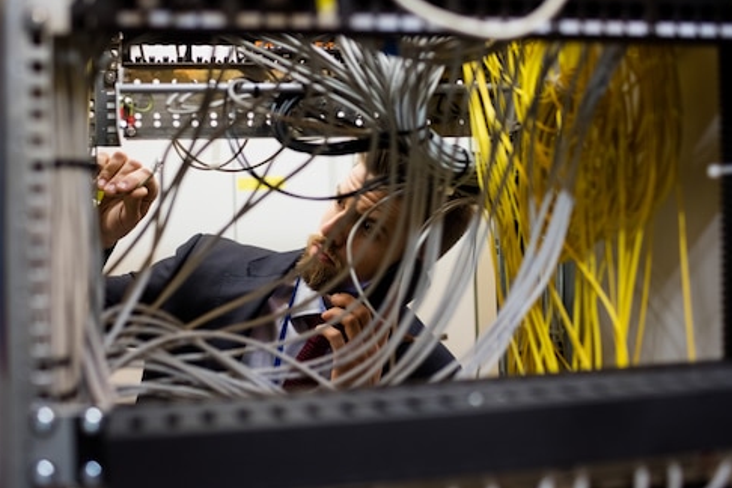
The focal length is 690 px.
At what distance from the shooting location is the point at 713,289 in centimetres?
72

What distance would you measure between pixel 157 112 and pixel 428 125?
0.52 meters

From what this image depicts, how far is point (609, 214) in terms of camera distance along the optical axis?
2.55 ft

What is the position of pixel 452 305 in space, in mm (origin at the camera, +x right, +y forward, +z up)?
(104, 841, -74)

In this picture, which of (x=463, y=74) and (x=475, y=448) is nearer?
(x=475, y=448)

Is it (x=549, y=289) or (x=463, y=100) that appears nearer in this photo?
(x=549, y=289)

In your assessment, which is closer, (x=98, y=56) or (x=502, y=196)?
(x=98, y=56)

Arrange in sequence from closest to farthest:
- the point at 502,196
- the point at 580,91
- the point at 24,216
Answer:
the point at 24,216 < the point at 580,91 < the point at 502,196

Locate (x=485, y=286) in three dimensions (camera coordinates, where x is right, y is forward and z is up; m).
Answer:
(0.35, 2.04, -0.13)

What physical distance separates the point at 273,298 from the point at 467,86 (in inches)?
32.2

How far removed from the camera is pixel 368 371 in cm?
82

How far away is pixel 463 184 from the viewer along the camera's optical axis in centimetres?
103

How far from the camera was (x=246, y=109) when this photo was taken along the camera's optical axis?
3.12ft

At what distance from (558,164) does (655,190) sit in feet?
0.33

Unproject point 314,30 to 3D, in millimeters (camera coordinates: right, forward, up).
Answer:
(-40, 522, 164)

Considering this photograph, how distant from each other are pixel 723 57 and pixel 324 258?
0.90 metres

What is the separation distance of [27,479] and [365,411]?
0.25 metres

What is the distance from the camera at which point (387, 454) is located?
0.48m

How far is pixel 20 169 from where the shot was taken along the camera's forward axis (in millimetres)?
462

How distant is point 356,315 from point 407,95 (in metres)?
0.51

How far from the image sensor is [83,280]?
534mm

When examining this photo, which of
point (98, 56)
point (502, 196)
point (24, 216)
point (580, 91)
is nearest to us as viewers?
point (24, 216)

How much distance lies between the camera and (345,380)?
2.86ft
